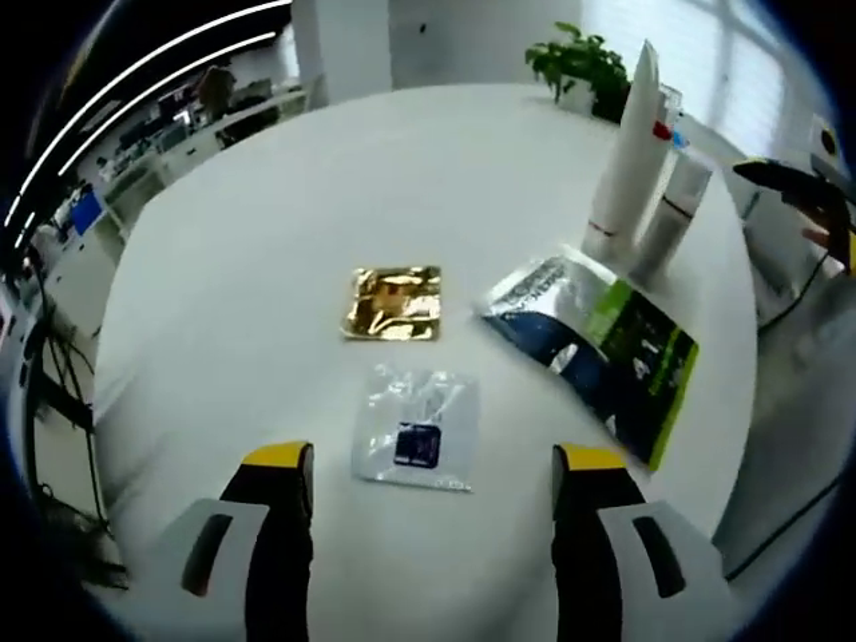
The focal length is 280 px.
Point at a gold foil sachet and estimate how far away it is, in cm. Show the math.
Location: (396, 300)
Endpoints: (352, 303), (439, 303)
Span in pixels = 439 − 352 = 87 px
Physical span ≈ 6.0 cm
Depth = focal length × physical span / span in pixels = 280 × 6.0 / 87 = 19.3 cm
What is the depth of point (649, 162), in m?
0.134
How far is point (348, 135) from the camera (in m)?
0.441
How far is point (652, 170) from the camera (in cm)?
13.9
